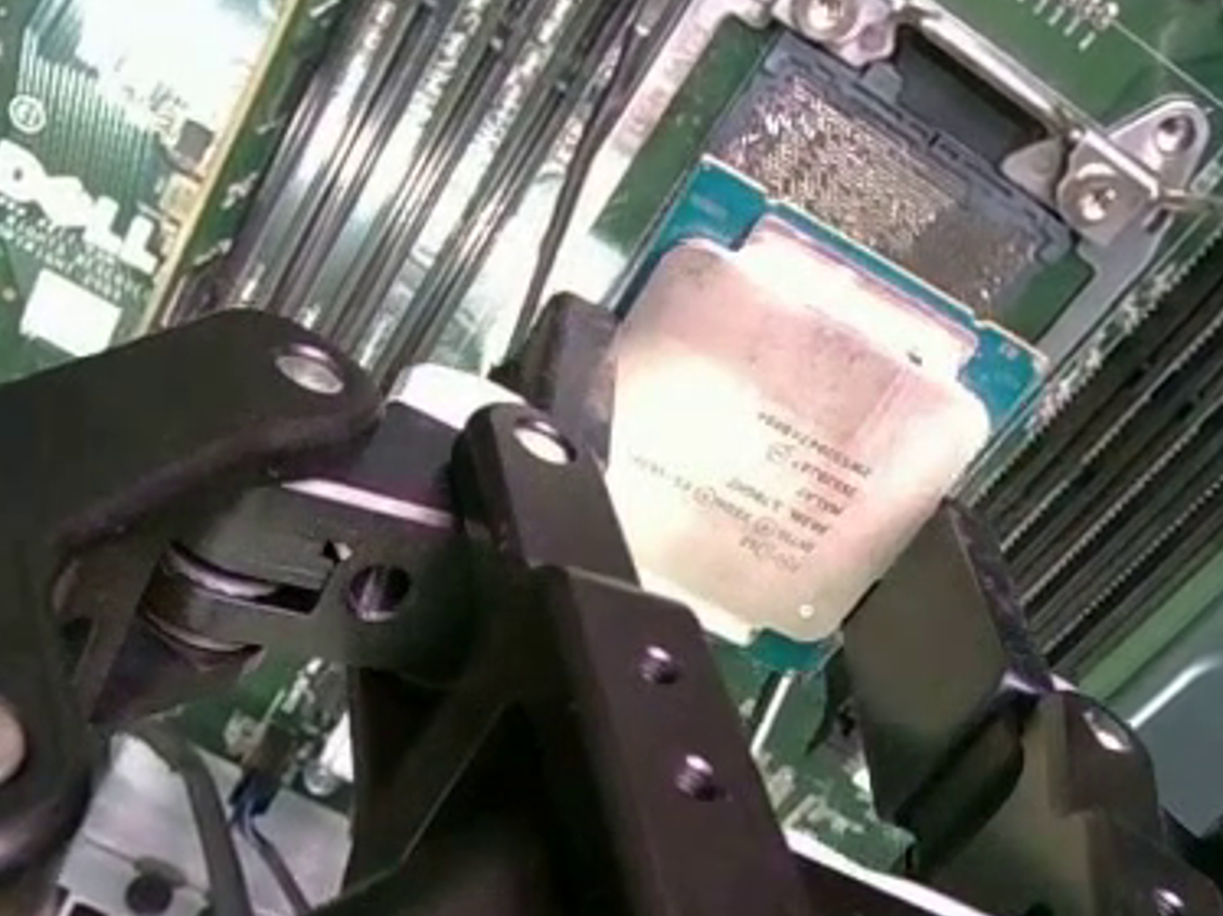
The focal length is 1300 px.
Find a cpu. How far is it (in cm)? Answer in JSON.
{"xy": [799, 420], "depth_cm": 14.9}
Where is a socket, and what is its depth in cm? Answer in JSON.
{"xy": [871, 148], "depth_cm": 18.0}
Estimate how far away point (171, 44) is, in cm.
18.2
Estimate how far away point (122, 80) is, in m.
0.185
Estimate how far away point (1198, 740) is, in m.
0.214
